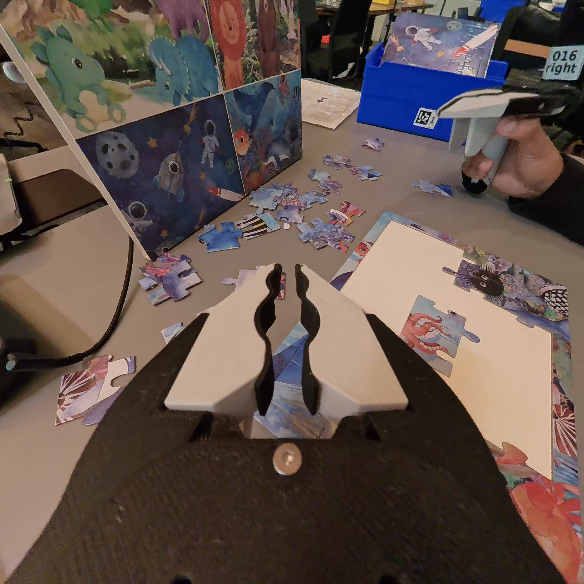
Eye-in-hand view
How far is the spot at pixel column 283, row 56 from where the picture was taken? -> 29.8 cm.
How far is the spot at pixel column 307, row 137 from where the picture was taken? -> 46.4 cm.
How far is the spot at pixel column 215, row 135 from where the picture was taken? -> 25.8 cm.
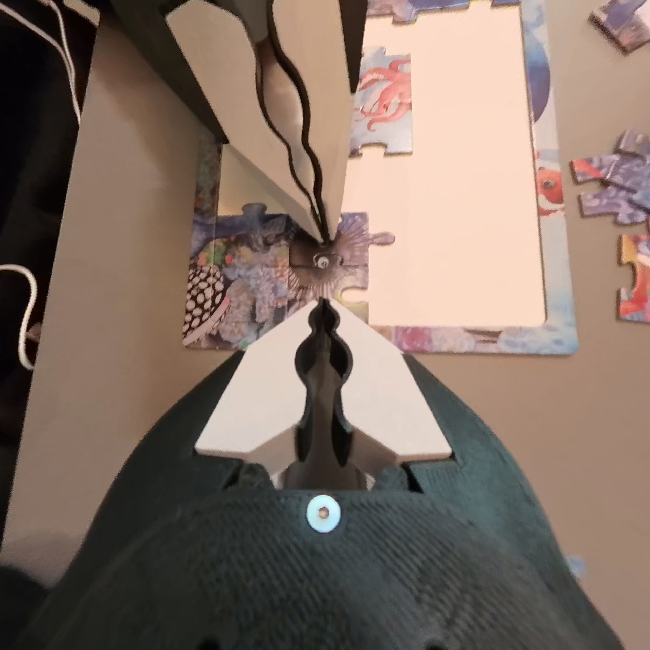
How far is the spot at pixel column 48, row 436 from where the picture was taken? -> 16.3 cm.
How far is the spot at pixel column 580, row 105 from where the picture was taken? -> 15.8 cm.
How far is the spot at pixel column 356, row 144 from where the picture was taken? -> 16.7 cm.
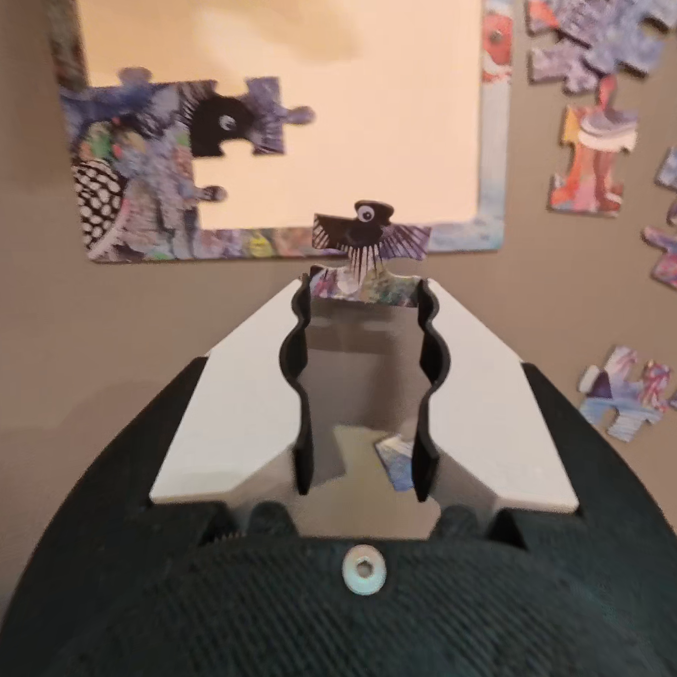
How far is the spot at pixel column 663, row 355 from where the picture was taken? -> 18.5 cm.
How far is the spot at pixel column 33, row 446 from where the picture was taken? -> 23.7 cm.
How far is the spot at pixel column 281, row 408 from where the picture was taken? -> 8.1 cm.
